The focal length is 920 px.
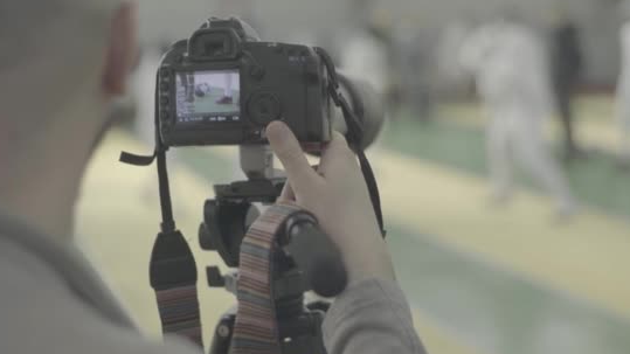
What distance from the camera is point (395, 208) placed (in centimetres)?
730

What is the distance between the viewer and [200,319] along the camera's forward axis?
1.16 m

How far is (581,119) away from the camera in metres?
13.9

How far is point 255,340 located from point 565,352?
130 inches

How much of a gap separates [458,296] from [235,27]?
3908mm

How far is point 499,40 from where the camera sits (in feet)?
22.9

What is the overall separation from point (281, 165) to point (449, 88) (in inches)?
671

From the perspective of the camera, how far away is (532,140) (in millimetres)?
6973

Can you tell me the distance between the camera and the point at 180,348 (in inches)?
23.5

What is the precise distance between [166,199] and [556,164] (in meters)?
9.01

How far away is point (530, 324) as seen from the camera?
14.4ft

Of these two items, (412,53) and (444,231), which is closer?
(444,231)

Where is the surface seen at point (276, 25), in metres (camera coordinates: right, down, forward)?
(-0.73, -2.89, 17.46)

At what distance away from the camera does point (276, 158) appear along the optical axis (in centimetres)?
110

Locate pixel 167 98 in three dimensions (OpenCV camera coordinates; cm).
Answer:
(-18, -10, 112)

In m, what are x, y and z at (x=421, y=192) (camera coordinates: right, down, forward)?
(0.93, 0.13, 8.06)

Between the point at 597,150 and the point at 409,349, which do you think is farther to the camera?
the point at 597,150

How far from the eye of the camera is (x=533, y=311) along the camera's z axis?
4587 millimetres

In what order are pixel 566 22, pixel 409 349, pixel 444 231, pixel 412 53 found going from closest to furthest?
pixel 409 349 → pixel 444 231 → pixel 566 22 → pixel 412 53

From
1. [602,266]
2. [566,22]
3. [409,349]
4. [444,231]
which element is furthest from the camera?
[566,22]

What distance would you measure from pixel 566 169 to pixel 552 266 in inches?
162

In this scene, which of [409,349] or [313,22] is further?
[313,22]

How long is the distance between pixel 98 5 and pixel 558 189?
6.44 metres
